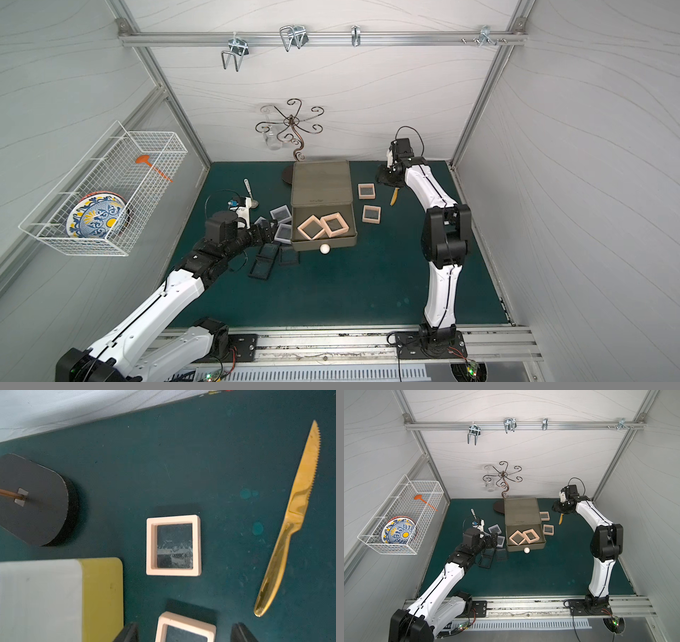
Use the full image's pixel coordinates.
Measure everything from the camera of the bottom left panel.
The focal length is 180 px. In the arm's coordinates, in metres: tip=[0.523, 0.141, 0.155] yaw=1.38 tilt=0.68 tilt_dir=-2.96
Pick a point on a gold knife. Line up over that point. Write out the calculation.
Gold knife: at (289, 522)
Where the gripper would land: (211, 598)
Offset right in the picture ~ 0.092 m
Offset up in the picture ~ 0.085 m
Picture right, in the arm's axes = (cos(yaw), sin(yaw)) = (cos(1.38), sin(1.38)) = (0.190, 0.982)
Picture up, in the arm's axes = (-sin(yaw), cos(yaw)) = (-0.982, 0.190)
Move = offset right * picture right + offset up * picture up = 0.092 * (0.190, 0.982) + 0.085 * (-0.982, 0.190) = (-0.066, 0.106) m
New position = tip + move = (0.523, 0.141) + (-0.066, 0.106) = (0.457, 0.247) m
Length of the move = sqrt((-0.066)**2 + 0.106**2) = 0.125 m
Lined up before moving (within 0.02 m)? 0.125 >= 0.02, so no
